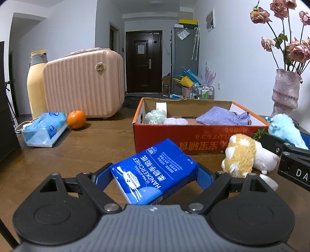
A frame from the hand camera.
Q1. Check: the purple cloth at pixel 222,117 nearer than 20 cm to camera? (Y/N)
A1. N

